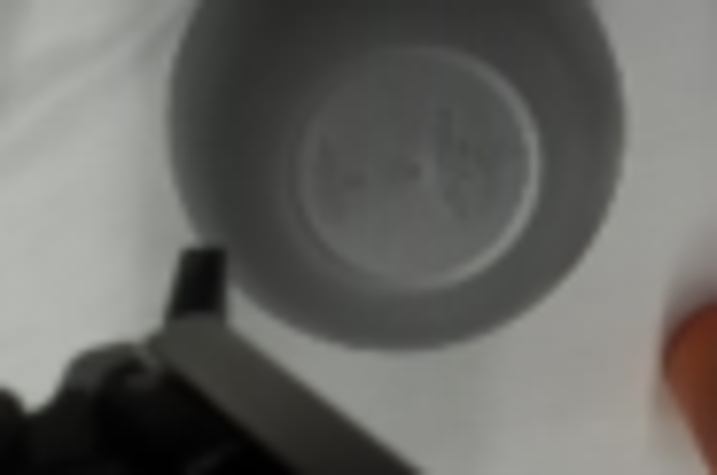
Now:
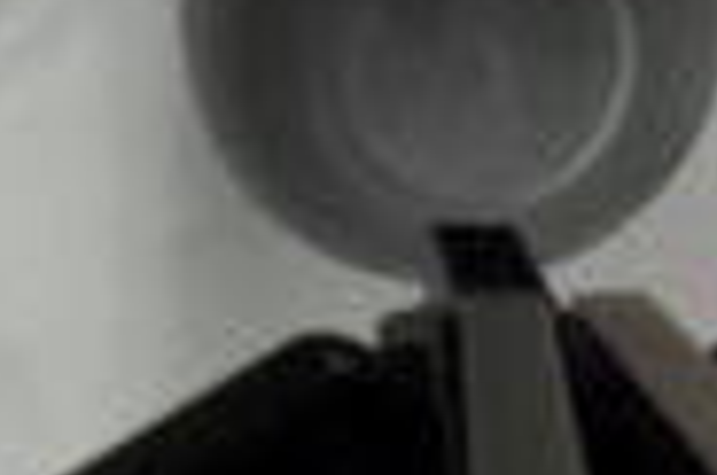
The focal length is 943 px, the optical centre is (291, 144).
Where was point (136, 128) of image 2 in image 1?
[126, 212]
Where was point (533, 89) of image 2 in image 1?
[457, 187]
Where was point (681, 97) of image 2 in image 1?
[581, 195]
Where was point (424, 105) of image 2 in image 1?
[367, 198]
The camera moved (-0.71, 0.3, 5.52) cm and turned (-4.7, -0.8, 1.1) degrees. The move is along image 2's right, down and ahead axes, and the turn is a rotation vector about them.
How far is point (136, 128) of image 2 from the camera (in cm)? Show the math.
Match in image 1: (126, 212)
Lens distortion: small
Corrected for the turn = (126, 212) rotated by (4.7, 0.8, -1.1) degrees = (141, 137)
Shift in y = 137 − 128 = 9 px, too small to triangulate
Depth ≈ 32.9 cm
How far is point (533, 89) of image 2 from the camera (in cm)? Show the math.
Match in image 1: (457, 187)
Lens distortion: small
Corrected for the turn = (457, 187) rotated by (4.7, 0.8, -1.1) degrees = (471, 106)
Shift in x = 471 − 533 = -62 px
Pixels from centre = 471 − 291 = 180 px
Depth = (focal length × move right − pixels from centre × move ahead) / shift = (943 × (-0.71) − 180 × 5.52) / (-62) = (-669.53 − 993.6) / (-62) = -1663.13 / (-62) = 26.8 cm
